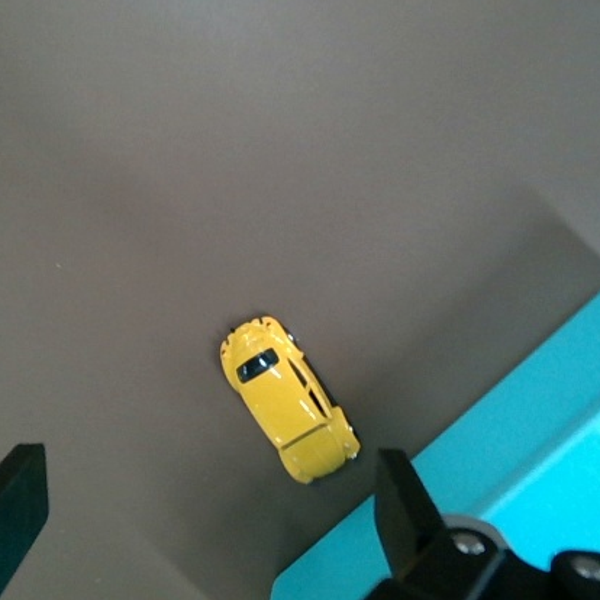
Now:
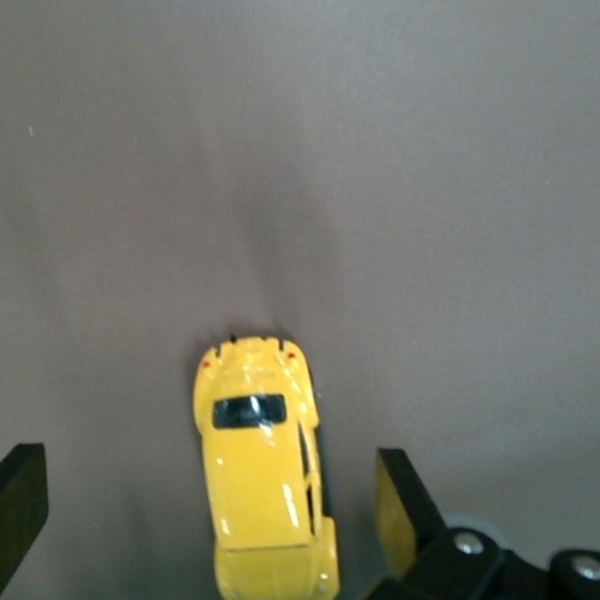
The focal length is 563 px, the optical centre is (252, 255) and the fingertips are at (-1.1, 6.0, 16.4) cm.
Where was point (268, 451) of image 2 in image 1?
[279, 383]
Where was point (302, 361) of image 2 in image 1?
[276, 324]
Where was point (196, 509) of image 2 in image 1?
[258, 437]
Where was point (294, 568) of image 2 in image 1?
[325, 441]
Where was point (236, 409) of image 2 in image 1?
[251, 368]
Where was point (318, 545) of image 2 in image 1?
[334, 423]
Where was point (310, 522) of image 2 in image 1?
[321, 411]
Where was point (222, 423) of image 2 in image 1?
[246, 379]
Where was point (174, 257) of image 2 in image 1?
[177, 300]
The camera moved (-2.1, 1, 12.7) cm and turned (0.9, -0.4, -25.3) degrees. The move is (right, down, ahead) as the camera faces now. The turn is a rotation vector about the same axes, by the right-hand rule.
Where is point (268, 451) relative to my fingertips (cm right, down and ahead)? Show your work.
Match in image 1: (279, 383)
Lens distortion: small
With the camera's turn undone = (279, 383) rotated by (-0.9, 0.4, 25.3) degrees = (223, 392)
Shift in y = 392 - 451 = -59 px
Pixels from centre = 392 - 255 = 137 px
Depth = (focal length * move down - pixels from centre * move ahead) / shift = (563 * 1 - 137 * 12.7) / (-59) = (563 - 1739.9) / (-59) = -1176.9 / (-59) = 19.9 cm
Right of the camera = (x - centre x) * depth / focal length = (268 - 252) * 19.9 / 563 = 0.6 cm
Down from the camera = (y - centre y) * depth / focal length = (451 - 255) * 19.9 / 563 = 6.9 cm
Offset = (right, down, depth) - fingertips = (0.6, 6.9, 19.9) - (-1.1, 6.0, 16.4) = (1.7, 0.9, 3.5) cm
If I closed now, would that point be between the fingertips? no
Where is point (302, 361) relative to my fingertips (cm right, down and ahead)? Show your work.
Match in image 1: (276, 324)
Lens distortion: small
With the camera's turn undone = (276, 324) rotated by (-0.9, 0.4, 25.3) degrees = (246, 337)
Shift in x = 246 - 302 = -56 px
Pixels from centre = 246 - 252 = -6 px
Depth = (focal length * move right - pixels from centre * move ahead) / shift = (563 * (-2.1) - (-6) * 12.7) / (-56) = (-1182.3 - (-76.2)) / (-56) = -1106.1 / (-56) = 19.8 cm
Right of the camera = (x - centre x) * depth / focal length = (302 - 252) * 19.8 / 563 = 1.8 cm
Down from the camera = (y - centre y) * depth / focal length = (361 - 255) * 19.8 / 563 = 3.7 cm
Offset = (right, down, depth) - fingertips = (1.8, 3.7, 19.8) - (-1.1, 6.0, 16.4) = (2.9, -2.3, 3.4) cm
If I closed now, would that point be between the fingertips? no
